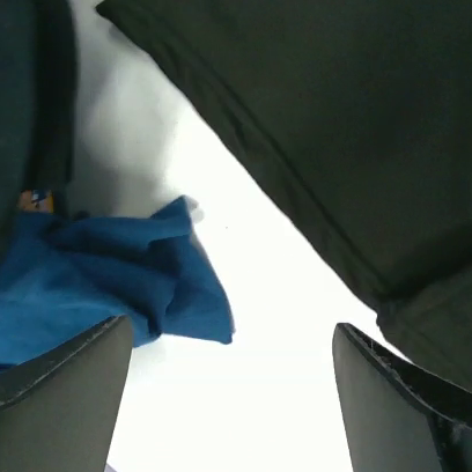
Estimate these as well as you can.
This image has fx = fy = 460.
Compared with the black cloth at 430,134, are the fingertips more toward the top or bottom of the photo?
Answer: Bottom.
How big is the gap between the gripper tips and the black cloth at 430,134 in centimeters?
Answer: Roughly 11.5 cm.
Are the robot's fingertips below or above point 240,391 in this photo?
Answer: Above.
